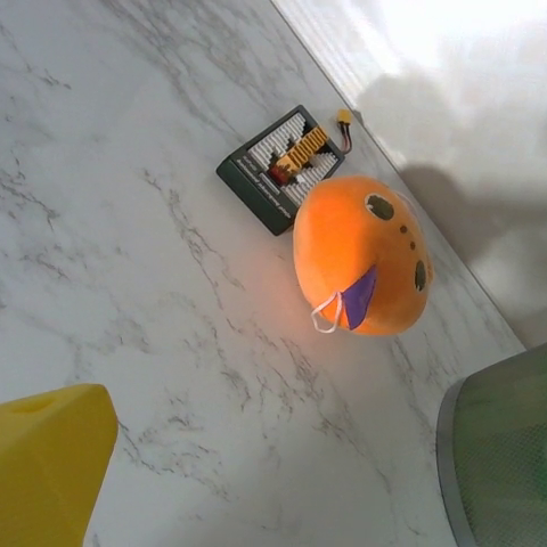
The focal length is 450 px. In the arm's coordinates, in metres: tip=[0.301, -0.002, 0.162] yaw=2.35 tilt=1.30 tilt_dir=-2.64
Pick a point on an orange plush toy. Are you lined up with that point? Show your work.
Orange plush toy: at (364, 268)
Spot straight below the gripper: (71, 503)
Error right in the image ≈ 0.097 m
Error up in the image ≈ 0.136 m
Image right, in the arm's axes = (cos(yaw), sin(yaw)) = (cos(2.35), sin(2.35)) = (-0.703, 0.711)
Image up, in the arm's axes = (-sin(yaw), cos(yaw)) = (-0.711, -0.703)
Move = error right * image right + error up * image up = 0.097 * (-0.703, 0.711) + 0.136 * (-0.711, -0.703) = (-0.165, -0.027) m
Target = tip + move = (0.301, -0.002) + (-0.165, -0.027) = (0.136, -0.029) m
Distance to move = sqrt((-0.165)^2 + (-0.027)^2) = 0.167 m
Lined up (within 0.02 m)? 0.167 >= 0.02, so no
